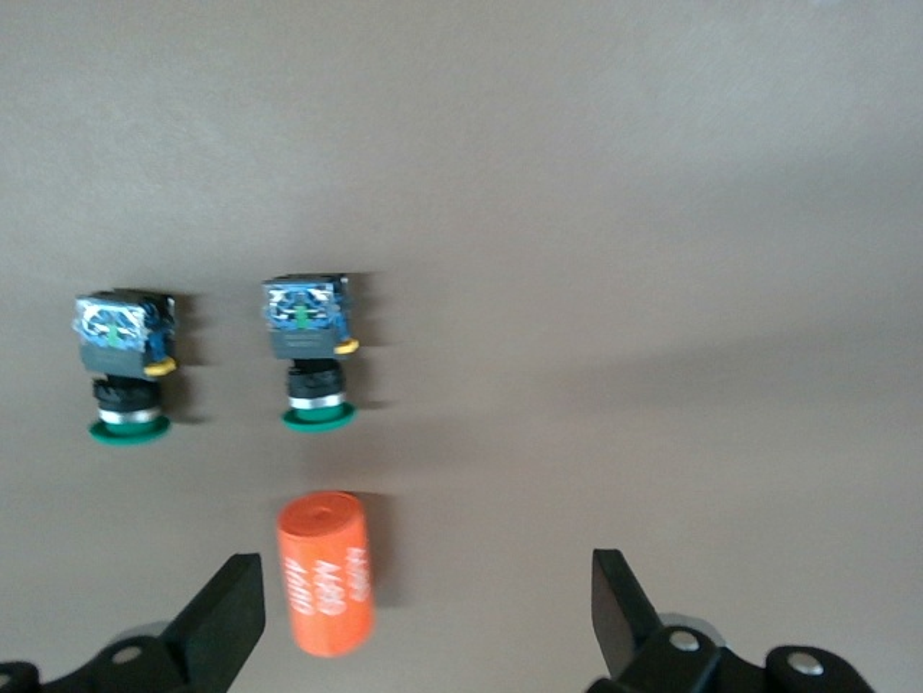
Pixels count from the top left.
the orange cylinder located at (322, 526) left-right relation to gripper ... left
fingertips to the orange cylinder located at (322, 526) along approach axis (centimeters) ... 13.4
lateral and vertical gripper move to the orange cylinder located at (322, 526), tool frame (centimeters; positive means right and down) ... [-6.8, 4.3]
